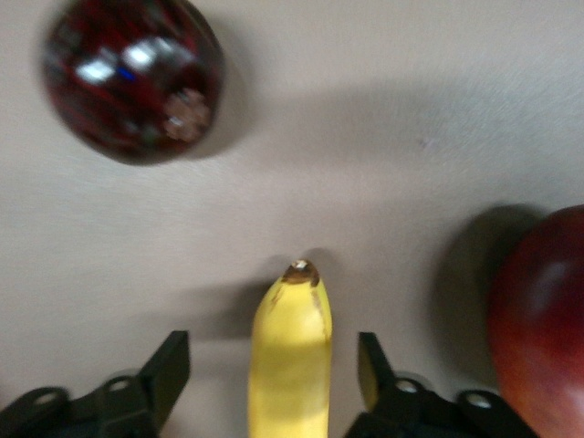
1. In the image from the wrist camera, what shift lines the gripper up on the banana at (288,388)?
8 millimeters to the right, 4 millimeters down.
2. which way to nudge the arm for the apple at (536,294), left or right
Right.
3. In the gripper's frame, what's the up/down move from the current aim to the apple at (536,294)?
39 millimeters up.
4. Need depth of the banana from the camera.
Roughly 145 millimeters.
